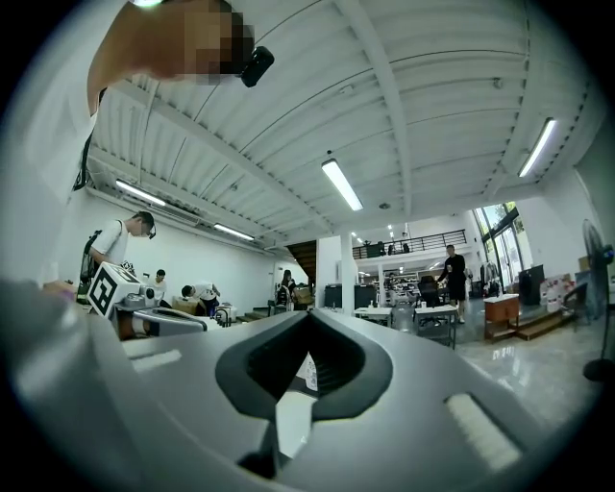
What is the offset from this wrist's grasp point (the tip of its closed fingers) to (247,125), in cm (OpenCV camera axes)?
(-68.1, -138.1, 122.1)

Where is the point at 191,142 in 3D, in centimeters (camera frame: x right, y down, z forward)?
(-157.0, -133.8, 142.0)

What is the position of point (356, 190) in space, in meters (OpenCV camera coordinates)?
(0.881, -0.903, 2.434)

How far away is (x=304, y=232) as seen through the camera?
14.313ft

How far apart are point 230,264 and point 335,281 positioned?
3.703 metres

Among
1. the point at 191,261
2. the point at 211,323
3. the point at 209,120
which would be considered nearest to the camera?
the point at 209,120

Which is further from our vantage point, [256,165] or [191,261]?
[191,261]

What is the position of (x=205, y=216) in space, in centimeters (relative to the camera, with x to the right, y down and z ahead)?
(-282.1, -67.8, 348.4)

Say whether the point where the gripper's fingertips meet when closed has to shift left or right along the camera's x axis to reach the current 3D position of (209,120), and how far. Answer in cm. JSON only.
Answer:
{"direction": "left", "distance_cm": 112.8}

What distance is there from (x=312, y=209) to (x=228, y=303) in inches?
167.67

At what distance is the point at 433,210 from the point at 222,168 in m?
4.161

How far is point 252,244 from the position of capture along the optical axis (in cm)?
516.3

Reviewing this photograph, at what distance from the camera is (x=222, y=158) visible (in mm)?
1592

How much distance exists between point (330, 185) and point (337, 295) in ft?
8.178

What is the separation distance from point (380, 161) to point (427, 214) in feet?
6.156

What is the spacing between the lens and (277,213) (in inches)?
133.43

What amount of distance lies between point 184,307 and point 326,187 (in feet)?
13.762

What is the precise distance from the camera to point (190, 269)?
12.011 ft

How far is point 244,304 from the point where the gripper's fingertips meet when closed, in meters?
5.892

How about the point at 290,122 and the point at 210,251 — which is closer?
the point at 290,122

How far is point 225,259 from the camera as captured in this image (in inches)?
181.84

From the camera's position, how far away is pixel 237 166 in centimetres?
174.9

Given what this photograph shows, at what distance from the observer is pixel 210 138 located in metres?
1.367

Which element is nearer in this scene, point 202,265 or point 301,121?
point 301,121

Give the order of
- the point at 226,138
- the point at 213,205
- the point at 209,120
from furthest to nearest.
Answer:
the point at 213,205 → the point at 226,138 → the point at 209,120

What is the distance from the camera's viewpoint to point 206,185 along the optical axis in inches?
90.85

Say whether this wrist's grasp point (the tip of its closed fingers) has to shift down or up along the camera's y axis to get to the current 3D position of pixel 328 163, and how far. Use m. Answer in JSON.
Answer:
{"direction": "up", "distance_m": 0.942}
